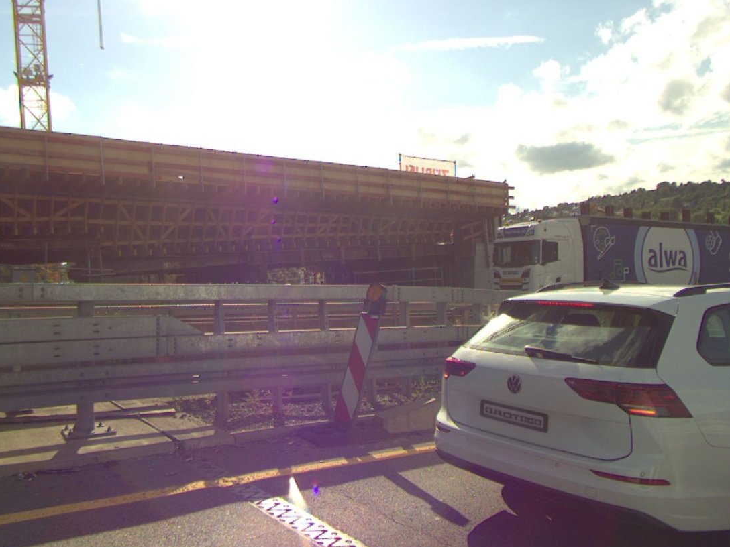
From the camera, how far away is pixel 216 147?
23923 millimetres

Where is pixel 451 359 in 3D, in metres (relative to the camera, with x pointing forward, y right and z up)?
(3.95, 0.50, -0.48)

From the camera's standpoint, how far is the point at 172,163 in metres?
22.8

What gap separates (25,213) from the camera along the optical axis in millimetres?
21736

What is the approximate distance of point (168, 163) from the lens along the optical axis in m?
22.7

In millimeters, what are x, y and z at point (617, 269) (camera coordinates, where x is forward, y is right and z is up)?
(28442, 10173, 175)

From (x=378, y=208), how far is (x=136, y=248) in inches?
444

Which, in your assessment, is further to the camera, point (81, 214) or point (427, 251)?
point (427, 251)

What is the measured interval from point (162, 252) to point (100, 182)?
709 cm

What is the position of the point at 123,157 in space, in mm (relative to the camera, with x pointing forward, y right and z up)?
(21660, -8224, 3793)

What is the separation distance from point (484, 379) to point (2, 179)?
2265 cm

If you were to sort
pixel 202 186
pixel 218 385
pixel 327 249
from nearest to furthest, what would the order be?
pixel 218 385, pixel 202 186, pixel 327 249

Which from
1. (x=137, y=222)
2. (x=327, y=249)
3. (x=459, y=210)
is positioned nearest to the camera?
(x=137, y=222)

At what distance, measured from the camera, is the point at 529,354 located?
3611 millimetres

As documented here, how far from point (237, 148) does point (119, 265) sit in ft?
20.4

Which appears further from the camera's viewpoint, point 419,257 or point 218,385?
point 419,257

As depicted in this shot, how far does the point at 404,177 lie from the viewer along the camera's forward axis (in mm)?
30005

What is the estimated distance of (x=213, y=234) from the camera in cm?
2659

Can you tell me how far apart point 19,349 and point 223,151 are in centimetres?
1977

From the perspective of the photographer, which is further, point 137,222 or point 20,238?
point 137,222

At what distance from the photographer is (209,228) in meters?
28.6

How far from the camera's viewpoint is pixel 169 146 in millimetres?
22742

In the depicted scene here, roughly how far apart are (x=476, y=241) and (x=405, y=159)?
6.43 metres
